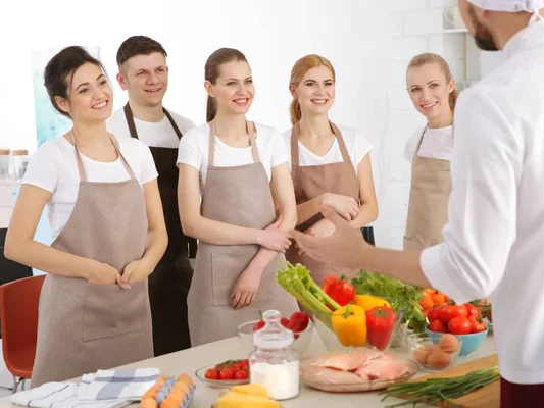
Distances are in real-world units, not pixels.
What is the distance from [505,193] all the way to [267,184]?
181cm

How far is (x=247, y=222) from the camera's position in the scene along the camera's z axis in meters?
3.04

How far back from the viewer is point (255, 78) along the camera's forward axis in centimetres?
495

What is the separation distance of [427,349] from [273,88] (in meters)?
3.09

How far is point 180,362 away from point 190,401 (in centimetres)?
37

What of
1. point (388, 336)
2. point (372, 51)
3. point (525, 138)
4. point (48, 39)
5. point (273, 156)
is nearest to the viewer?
point (525, 138)

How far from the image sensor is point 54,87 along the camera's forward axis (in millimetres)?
2744

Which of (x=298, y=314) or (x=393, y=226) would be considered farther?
(x=393, y=226)

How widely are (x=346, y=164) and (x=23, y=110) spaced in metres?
4.42

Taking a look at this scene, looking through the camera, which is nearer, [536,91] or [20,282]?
[536,91]

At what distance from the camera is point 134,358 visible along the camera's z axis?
9.03 ft

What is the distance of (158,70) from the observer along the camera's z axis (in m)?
3.27

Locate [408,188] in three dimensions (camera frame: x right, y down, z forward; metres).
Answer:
(0.71, -0.08, 4.18)

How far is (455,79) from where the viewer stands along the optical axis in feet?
13.1

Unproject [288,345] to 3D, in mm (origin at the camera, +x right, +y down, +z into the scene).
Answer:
(36, 314, 1791)

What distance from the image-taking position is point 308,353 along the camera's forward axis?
221 centimetres

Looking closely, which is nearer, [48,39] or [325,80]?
[325,80]

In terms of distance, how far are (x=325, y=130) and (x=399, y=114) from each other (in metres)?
0.90

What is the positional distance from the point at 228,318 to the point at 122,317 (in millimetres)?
439

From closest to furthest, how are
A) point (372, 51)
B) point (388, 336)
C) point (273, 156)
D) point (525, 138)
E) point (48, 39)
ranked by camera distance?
1. point (525, 138)
2. point (388, 336)
3. point (273, 156)
4. point (372, 51)
5. point (48, 39)

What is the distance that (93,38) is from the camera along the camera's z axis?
6155 millimetres

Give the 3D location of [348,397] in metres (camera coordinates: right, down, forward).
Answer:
(0.17, 0.44, 1.83)

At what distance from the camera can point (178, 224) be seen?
3.31 meters
